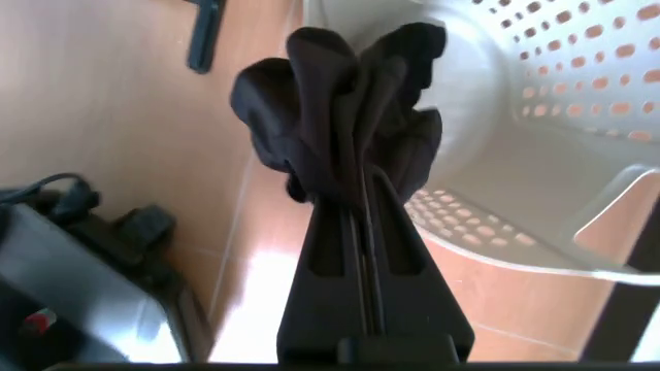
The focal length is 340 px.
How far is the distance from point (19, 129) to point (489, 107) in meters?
0.906

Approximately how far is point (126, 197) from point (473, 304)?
763mm

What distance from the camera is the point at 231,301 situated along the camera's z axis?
704mm

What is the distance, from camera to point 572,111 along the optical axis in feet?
1.623

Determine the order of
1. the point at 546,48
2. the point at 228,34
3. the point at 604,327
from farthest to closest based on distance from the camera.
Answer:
the point at 604,327, the point at 228,34, the point at 546,48

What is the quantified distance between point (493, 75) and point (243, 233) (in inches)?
22.28

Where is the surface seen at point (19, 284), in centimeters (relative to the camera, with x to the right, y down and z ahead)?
(-41.9, 13.2, 44.8)

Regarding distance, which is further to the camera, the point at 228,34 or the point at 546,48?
the point at 228,34

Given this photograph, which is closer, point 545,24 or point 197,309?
point 545,24

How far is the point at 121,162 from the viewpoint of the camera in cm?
65.9

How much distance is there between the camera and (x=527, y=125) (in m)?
0.566

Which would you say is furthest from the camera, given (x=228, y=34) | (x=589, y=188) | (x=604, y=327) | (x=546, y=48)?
(x=604, y=327)

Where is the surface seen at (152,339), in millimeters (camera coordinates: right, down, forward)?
(-244, 212, 461)

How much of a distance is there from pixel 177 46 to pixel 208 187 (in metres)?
0.273

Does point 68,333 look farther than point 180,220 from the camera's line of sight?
No

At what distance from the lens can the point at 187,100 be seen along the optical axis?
643 mm

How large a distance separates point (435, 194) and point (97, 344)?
56.9cm

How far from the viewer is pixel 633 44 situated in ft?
1.314

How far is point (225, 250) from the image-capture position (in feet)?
2.259

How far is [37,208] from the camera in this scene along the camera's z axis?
1.438 ft

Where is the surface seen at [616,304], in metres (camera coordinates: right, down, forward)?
(0.647, 0.262, 0.737)

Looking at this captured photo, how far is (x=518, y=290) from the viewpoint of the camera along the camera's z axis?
2.371 ft

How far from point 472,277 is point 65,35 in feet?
3.098
